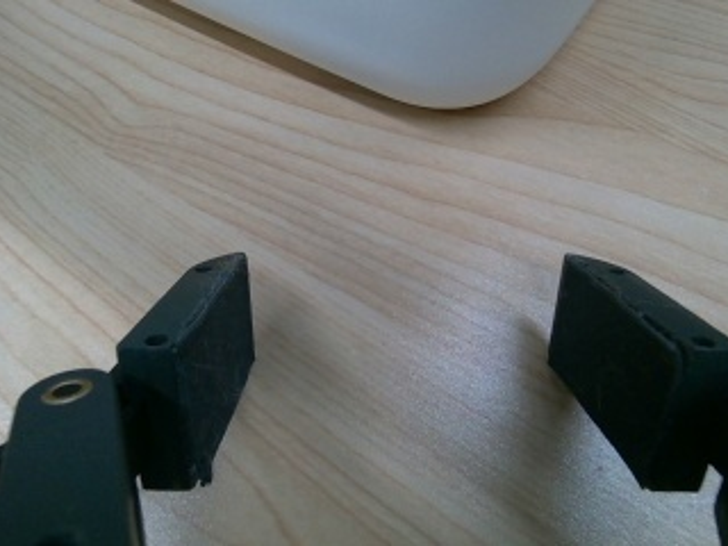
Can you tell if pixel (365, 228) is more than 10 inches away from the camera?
no

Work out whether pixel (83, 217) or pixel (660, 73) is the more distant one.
pixel (660, 73)

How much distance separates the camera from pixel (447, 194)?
approx. 4.9 inches

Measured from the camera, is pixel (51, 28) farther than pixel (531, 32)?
yes

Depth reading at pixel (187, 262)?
approx. 4.6 inches

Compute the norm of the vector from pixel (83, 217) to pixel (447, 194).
approx. 3.6 inches

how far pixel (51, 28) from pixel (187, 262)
approx. 4.1 inches

